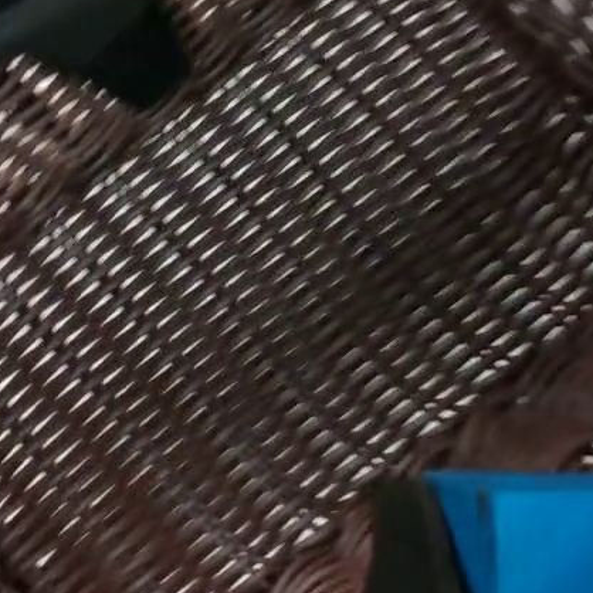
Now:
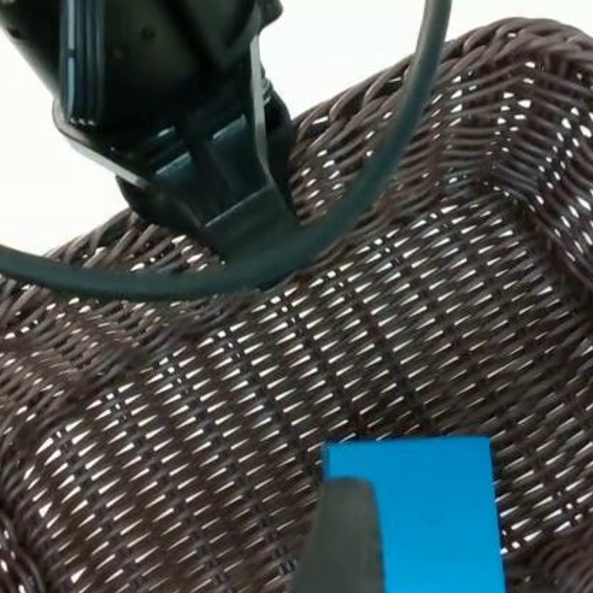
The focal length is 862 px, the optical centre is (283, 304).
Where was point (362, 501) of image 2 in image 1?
on the gripper
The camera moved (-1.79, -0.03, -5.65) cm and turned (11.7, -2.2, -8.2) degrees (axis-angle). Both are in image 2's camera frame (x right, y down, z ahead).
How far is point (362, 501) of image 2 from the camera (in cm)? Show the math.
Same point in image 1: it moves with the camera, so can't triangulate
Estimated depth ≈ 10.7 cm
